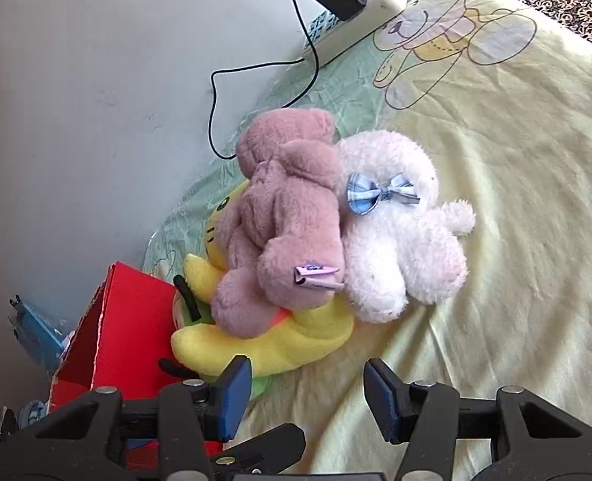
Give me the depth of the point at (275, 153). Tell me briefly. Roughly 0.245 m from the viewpoint.
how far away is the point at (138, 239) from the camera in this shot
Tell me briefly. Estimated at 0.849 m.
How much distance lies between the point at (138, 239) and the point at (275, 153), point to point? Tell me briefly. They're about 0.694 m apart.
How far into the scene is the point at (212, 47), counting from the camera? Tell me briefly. Looks like 0.576 m.
